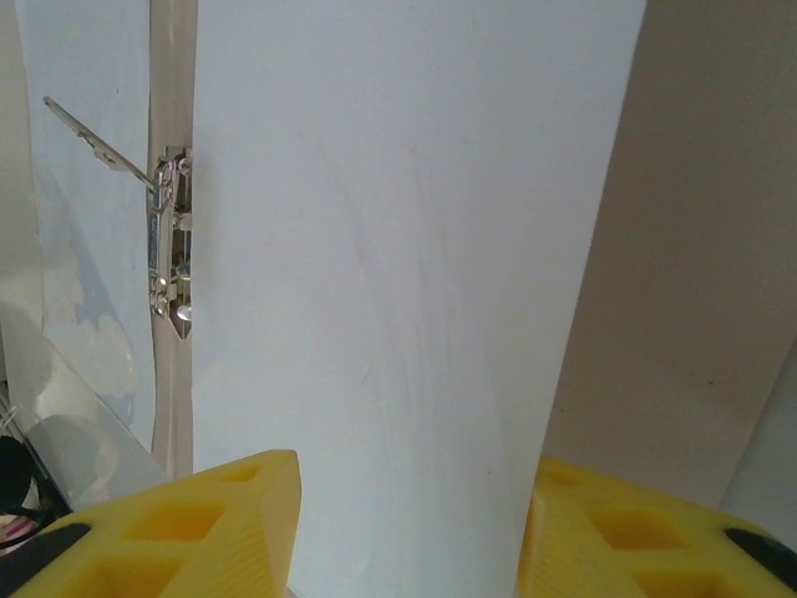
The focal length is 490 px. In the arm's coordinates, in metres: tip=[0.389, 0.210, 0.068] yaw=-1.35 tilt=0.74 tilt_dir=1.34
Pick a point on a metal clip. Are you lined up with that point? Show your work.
Metal clip: at (169, 186)
Where the gripper would land if lowered vertically: (524, 397)
Error right in the picture ≈ -0.154 m
Error up in the picture ≈ 0.061 m
Picture right, in the arm's axes = (cos(yaw), sin(yaw)) = (cos(-1.35), sin(-1.35)) = (0.219, -0.976)
Picture up, in the arm's axes = (-sin(yaw), cos(yaw)) = (0.976, 0.219)
Move = error right * picture right + error up * picture up = -0.154 * (0.219, -0.976) + 0.061 * (0.976, 0.219) = (0.026, 0.164) m
Goal = tip + move = (0.389, 0.210) + (0.026, 0.164) = (0.415, 0.374) m
Length of the move = sqrt(0.026^2 + 0.164^2) = 0.166 m
Lined up (within 0.02 m)? 0.166 >= 0.02, so no
